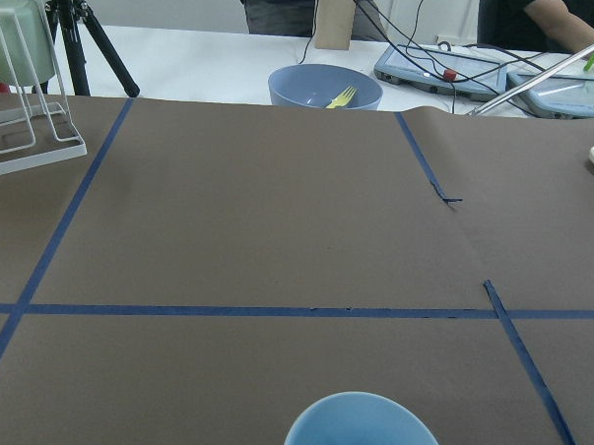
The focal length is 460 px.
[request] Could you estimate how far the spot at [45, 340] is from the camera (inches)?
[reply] 13.4 inches.
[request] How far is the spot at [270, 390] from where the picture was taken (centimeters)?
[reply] 32.4 centimeters.
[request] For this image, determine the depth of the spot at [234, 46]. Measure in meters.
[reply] 1.188 meters.
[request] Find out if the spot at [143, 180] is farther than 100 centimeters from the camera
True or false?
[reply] False.
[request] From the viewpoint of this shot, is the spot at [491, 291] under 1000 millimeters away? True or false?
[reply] True.
